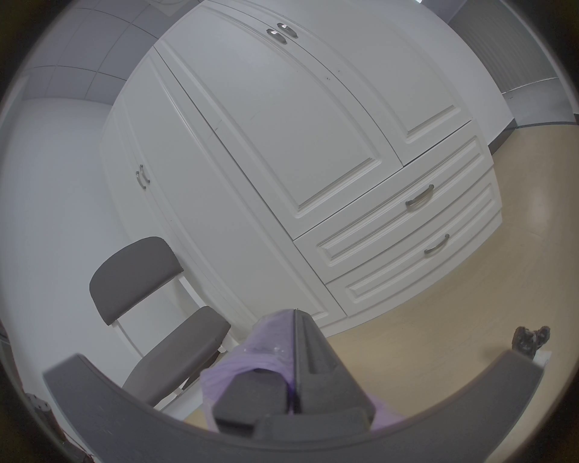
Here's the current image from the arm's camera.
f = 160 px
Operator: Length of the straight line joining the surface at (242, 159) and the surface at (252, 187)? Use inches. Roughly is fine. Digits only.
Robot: 4
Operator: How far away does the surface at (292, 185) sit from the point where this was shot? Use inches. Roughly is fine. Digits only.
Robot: 17
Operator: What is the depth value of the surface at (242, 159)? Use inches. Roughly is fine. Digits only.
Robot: 17
